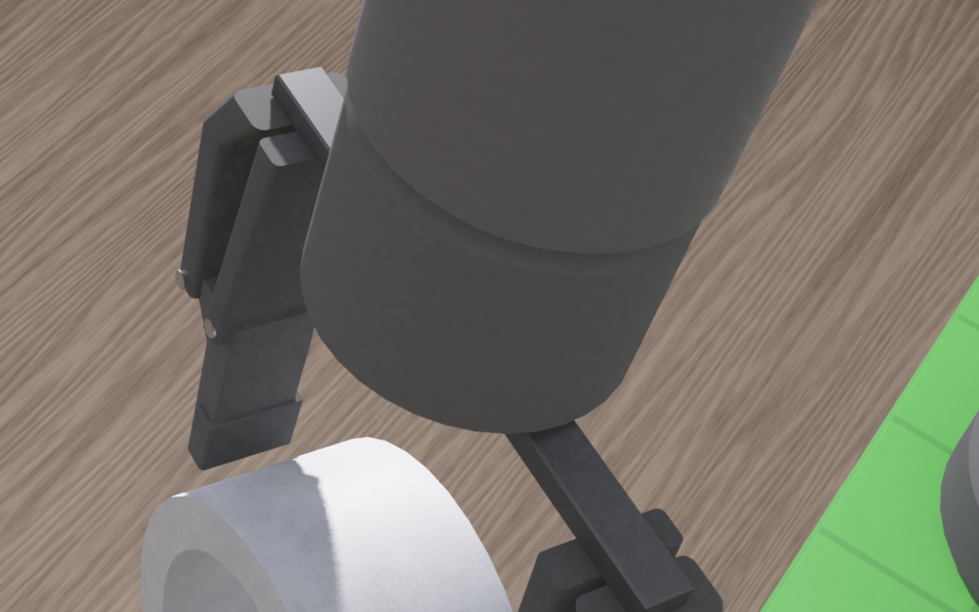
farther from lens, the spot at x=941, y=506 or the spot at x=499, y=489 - The spot at x=499, y=489
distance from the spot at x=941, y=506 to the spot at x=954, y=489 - 1.2 centimeters
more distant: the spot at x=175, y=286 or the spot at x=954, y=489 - The spot at x=175, y=286
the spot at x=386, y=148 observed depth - 27.1 centimeters
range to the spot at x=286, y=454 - 142.4 centimeters
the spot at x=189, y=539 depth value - 40.3 centimeters
